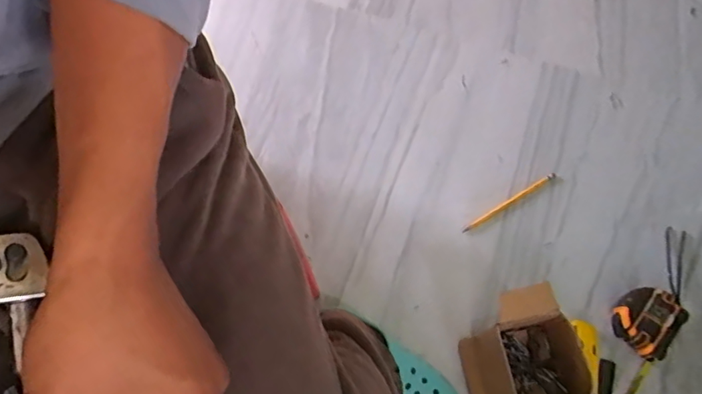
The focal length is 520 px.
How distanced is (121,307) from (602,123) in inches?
36.96

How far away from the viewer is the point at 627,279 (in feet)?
2.83

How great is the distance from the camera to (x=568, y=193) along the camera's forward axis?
90.0cm

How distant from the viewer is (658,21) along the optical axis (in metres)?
0.89

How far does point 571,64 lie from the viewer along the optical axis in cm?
98.0

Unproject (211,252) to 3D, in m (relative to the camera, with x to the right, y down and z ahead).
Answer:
(-0.079, 0.031, 0.297)

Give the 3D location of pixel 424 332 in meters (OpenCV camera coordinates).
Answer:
(0.110, 0.203, 0.781)

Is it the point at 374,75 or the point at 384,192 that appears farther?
the point at 374,75

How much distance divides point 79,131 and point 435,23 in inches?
35.63

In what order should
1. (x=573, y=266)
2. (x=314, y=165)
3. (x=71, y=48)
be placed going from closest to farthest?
(x=71, y=48) → (x=573, y=266) → (x=314, y=165)

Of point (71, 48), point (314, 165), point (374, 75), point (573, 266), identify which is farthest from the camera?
point (374, 75)

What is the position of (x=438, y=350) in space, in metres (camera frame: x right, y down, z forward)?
(0.129, 0.226, 0.768)

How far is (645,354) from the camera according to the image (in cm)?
75.3

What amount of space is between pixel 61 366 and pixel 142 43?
0.13 metres

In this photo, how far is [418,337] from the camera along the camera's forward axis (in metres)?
0.78

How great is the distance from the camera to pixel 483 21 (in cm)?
102.4

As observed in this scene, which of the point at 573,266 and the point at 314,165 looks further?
the point at 314,165

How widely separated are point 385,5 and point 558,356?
0.70 meters

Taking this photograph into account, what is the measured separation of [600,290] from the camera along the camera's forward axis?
2.833ft

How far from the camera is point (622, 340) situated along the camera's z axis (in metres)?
0.78

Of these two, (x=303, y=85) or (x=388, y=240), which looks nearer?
(x=388, y=240)

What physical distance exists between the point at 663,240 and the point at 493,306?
32.0 cm

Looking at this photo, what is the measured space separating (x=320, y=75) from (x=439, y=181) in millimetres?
294
